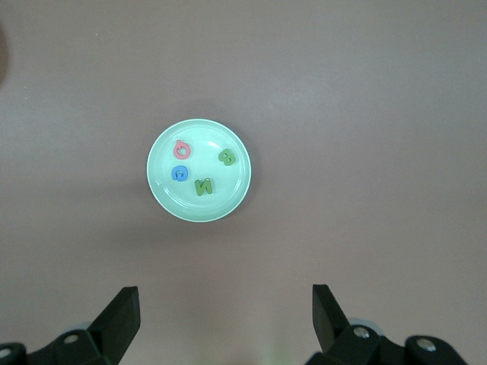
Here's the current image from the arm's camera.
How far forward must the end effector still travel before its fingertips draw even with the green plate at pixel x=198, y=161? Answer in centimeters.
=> around 43 cm
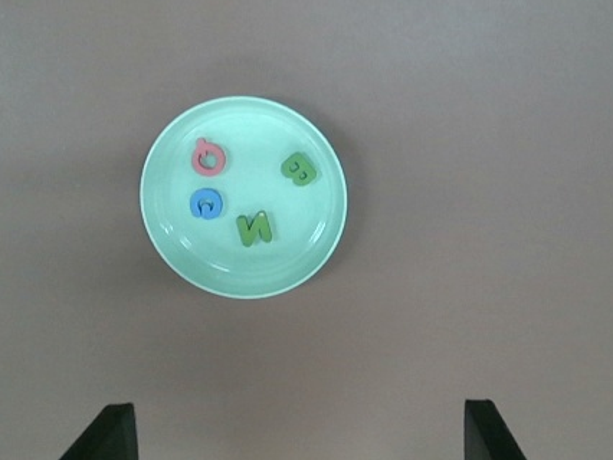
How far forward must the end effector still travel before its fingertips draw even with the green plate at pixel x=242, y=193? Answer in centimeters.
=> around 40 cm
